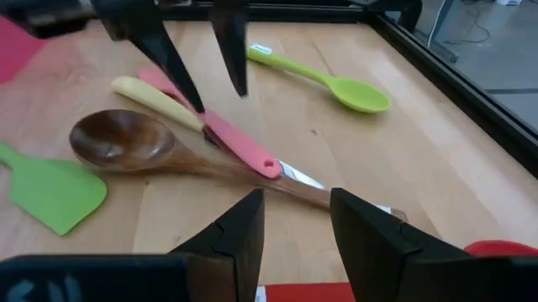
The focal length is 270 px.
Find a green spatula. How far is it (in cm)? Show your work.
Pixel: (50, 193)
Endpoints: (24, 210), (60, 160)
Span in the image = sqrt((60 - 24)^2 + (210 - 160)^2) = 62 px
Physical span: about 3.8 cm
Distance from the camera = focal length * physical span / span in the image = 270 * 3.8 / 62 = 16.5 cm
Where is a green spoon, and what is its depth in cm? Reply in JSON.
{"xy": [337, 84], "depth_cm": 27.4}
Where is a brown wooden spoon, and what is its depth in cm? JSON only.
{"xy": [122, 137], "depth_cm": 19.7}
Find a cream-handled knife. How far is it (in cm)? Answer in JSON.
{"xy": [155, 96], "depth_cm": 24.6}
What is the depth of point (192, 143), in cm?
21.6
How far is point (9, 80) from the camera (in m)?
0.256
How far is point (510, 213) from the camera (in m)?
0.190
